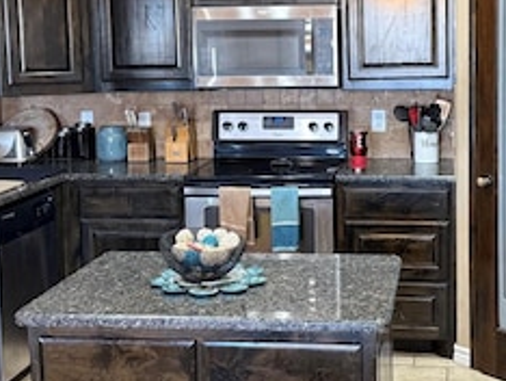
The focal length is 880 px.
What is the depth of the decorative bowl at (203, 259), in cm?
242.4
